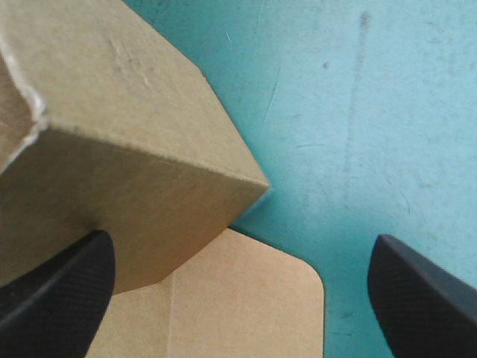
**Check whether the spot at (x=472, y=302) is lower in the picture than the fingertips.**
Yes.

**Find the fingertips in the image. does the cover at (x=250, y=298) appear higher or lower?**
Lower.

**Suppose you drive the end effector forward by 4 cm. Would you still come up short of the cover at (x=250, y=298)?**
Yes.

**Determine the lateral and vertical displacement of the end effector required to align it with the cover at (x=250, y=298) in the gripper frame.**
0.6 cm to the right / 9.3 cm down.

